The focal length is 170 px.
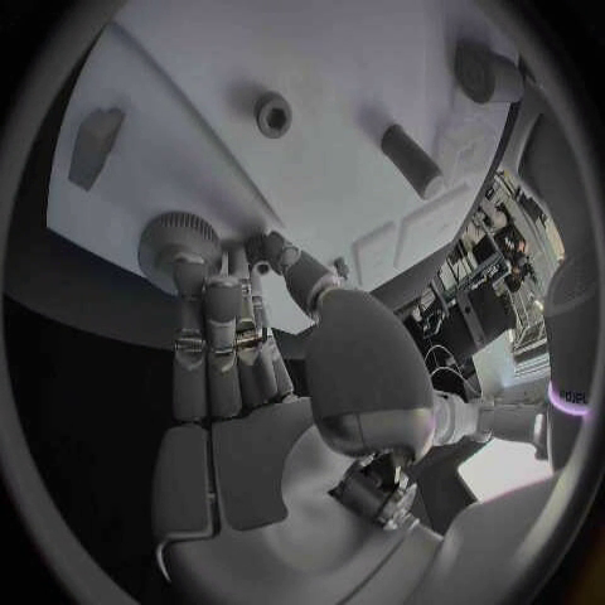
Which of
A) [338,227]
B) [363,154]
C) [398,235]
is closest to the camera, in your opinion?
[363,154]

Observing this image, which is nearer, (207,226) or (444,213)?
(207,226)

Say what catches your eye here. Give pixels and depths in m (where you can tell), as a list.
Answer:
- peg (412, 159): 0.061 m
- small ring (272, 116)
- wedge (97, 138)

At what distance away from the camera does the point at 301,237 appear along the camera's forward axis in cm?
13.1

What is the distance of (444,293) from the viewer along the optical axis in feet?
2.70

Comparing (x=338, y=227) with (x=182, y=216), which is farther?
(x=338, y=227)

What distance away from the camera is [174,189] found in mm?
72

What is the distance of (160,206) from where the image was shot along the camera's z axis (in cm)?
7.4

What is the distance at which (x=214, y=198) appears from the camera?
0.287 feet

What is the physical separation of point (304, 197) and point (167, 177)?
0.08m

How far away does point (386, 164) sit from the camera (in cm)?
9.0

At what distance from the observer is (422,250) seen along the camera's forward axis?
0.790 feet

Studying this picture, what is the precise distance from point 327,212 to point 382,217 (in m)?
0.07

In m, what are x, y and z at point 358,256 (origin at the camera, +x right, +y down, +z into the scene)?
(0.068, -0.041, 0.182)

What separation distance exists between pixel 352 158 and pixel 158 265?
0.13 m

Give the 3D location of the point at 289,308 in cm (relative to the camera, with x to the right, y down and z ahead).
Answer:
(-1.2, 0.7, 24.5)

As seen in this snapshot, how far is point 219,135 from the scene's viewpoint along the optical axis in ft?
0.17

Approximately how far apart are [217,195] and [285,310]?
17.4 cm
